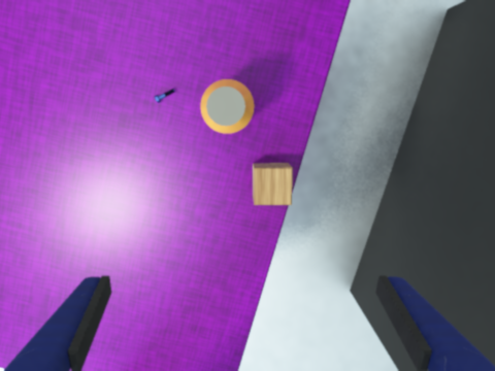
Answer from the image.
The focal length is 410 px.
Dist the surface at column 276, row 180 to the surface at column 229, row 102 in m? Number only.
0.133

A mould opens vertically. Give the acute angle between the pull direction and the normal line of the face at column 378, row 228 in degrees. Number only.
90

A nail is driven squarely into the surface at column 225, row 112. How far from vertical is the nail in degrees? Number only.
0

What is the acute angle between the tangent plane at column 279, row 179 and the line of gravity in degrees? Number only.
90

